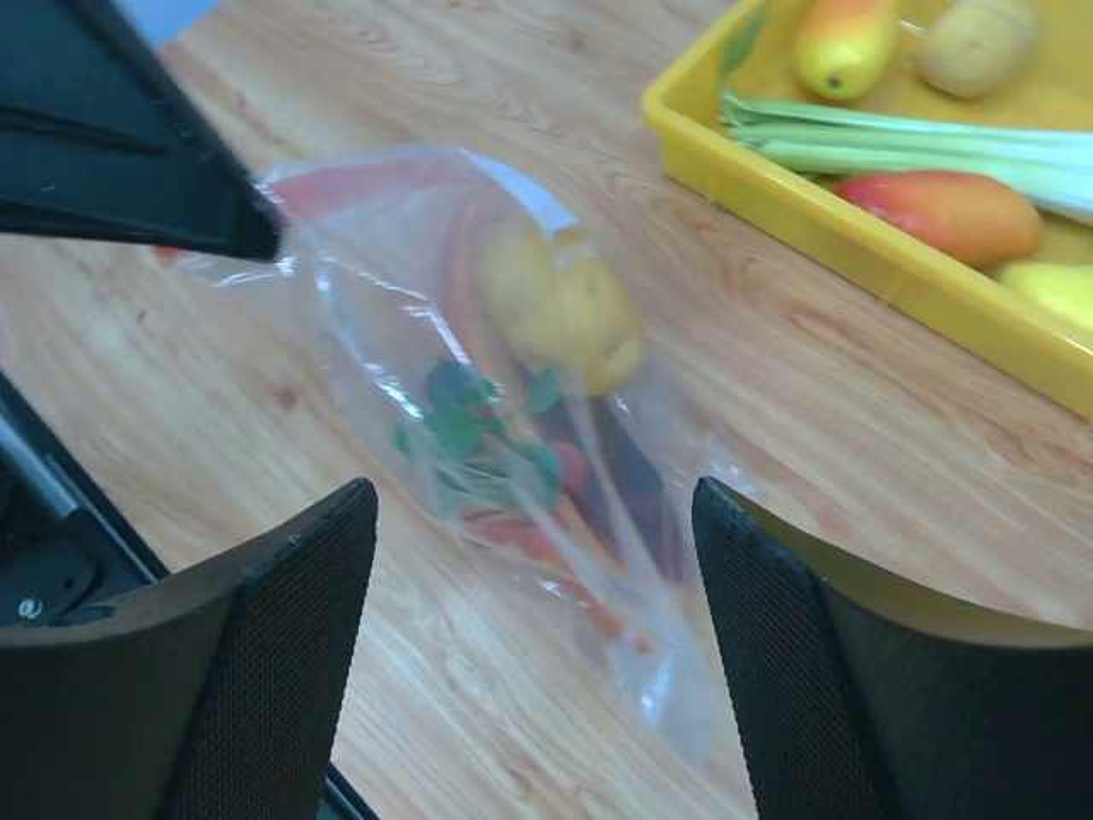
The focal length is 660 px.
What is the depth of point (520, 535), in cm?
36.2
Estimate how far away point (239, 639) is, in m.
0.082
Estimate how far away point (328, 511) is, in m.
0.118
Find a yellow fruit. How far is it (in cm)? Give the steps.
Position in the image: (847, 38)
Edge pixels: (794, 50), (895, 50)
Apparent span = 895 - 794 = 101 px
Real span ≈ 6.1 cm
Distance from the camera = focal length × real span / apparent span = 660 × 6.1 / 101 = 39.9 cm
